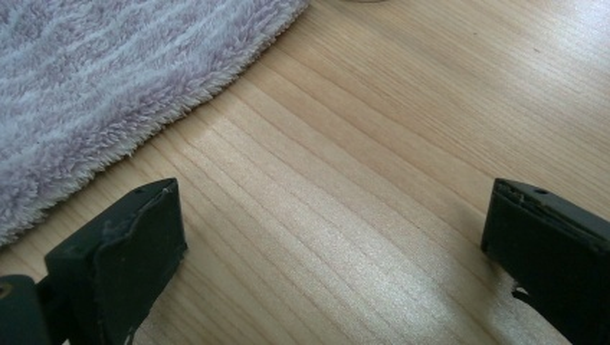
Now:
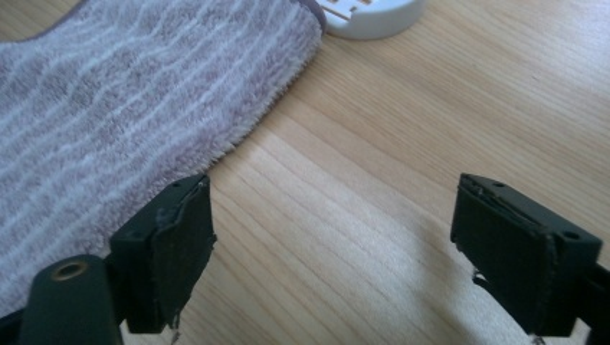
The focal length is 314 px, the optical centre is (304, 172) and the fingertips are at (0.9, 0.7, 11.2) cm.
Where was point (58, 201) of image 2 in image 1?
out of view
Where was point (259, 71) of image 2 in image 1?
[244, 14]
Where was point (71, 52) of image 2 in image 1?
out of view
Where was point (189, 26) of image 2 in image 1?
out of view
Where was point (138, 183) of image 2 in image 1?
[90, 123]
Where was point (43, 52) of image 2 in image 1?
out of view
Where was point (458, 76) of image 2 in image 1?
[458, 43]
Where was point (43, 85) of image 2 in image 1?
out of view
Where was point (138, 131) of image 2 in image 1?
[97, 71]
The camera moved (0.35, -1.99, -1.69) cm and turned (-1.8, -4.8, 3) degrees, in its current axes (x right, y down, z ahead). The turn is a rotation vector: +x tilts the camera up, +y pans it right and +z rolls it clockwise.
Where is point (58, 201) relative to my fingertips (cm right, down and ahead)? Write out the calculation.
Same point in image 1: out of view, so can't triangulate
Depth by eye ≈ 12.6 cm
Right of the camera = (x - centre x) * depth / focal length = (58 - 304) * 12.6 / 314 = -9.9 cm
Down from the camera = (y - centre y) * depth / focal length = (201 - 172) * 12.6 / 314 = 1.2 cm
Offset = (right, down, depth) - fingertips = (-9.9, 1.2, 12.6) - (0.9, 0.7, 11.2) = (-10.8, 0.5, 1.4) cm
Would the fingertips close on that exact spot? no
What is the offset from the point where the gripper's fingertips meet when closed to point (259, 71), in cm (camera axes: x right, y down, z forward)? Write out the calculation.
Same point in image 1: (244, 14)
Lens distortion: small
With the camera's turn undone = (244, 14) rotated by (1.8, 4.8, -3) degrees = (262, 6)
Disparity in y = 6 - 71 = -65 px
Pixels from centre = 6 - 172 = -166 px
Depth = (focal length * move down - pixels from centre * move ahead) / disparity = (314 * (-1.99) - (-166) * (-1.69)) / (-65) = (-624.86 - 280.54) / (-65) = -905.4 / (-65) = 13.9 cm
Right of the camera = (x - centre x) * depth / focal length = (259 - 304) * 13.9 / 314 = -2.0 cm
Down from the camera = (y - centre y) * depth / focal length = (71 - 172) * 13.9 / 314 = -4.5 cm
Offset = (right, down, depth) - fingertips = (-2.0, -4.5, 13.9) - (0.9, 0.7, 11.2) = (-2.9, -5.2, 2.7) cm
Would the fingertips close on that exact spot? no
